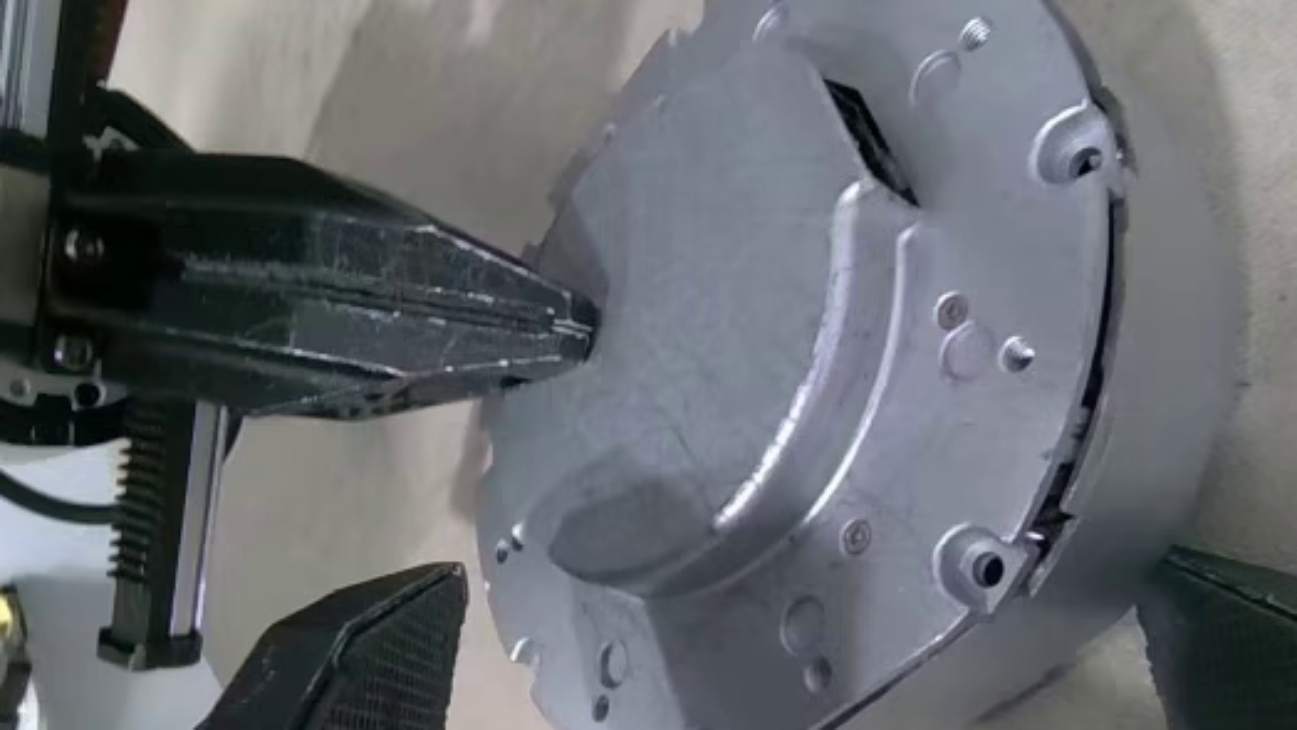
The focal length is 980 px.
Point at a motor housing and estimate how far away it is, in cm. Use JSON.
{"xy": [1092, 446], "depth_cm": 7.8}
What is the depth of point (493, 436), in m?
0.138
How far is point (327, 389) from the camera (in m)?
0.116
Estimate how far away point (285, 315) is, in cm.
11.5
